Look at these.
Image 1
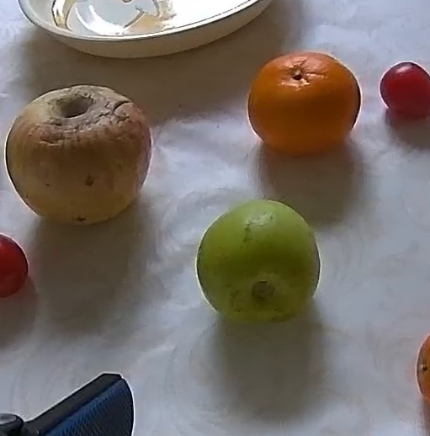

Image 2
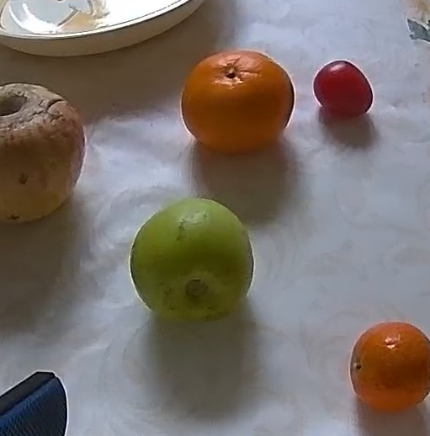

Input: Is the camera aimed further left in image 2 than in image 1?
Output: no
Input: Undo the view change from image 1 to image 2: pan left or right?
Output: left
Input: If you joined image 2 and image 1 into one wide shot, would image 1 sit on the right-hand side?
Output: no
